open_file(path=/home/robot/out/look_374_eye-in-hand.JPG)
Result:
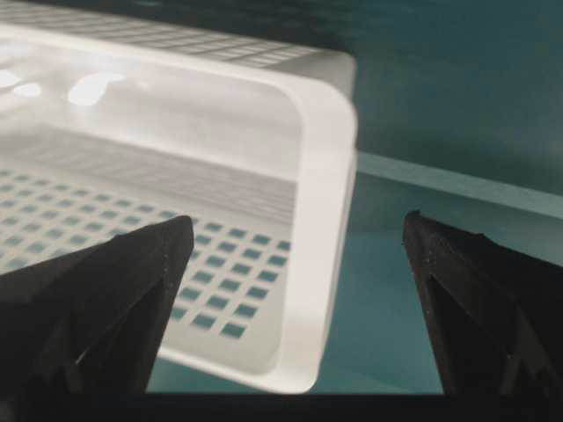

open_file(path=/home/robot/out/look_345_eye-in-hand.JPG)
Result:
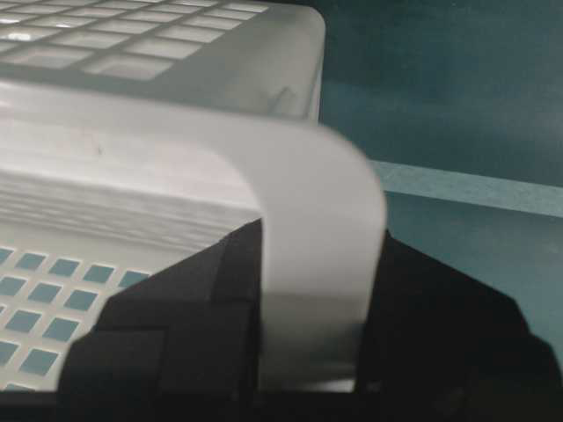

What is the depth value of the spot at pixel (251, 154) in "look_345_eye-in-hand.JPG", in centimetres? Roughly 8.6 cm.
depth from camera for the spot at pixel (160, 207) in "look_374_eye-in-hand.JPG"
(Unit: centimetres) Roughly 35.8 cm.
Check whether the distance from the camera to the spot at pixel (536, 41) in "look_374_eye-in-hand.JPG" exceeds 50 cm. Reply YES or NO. NO.
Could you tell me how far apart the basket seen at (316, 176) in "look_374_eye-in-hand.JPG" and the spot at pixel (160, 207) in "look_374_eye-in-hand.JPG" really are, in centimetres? Roughly 19.2 cm.
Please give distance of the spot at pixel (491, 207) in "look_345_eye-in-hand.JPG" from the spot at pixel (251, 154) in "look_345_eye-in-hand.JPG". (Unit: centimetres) Roughly 14.3 cm.
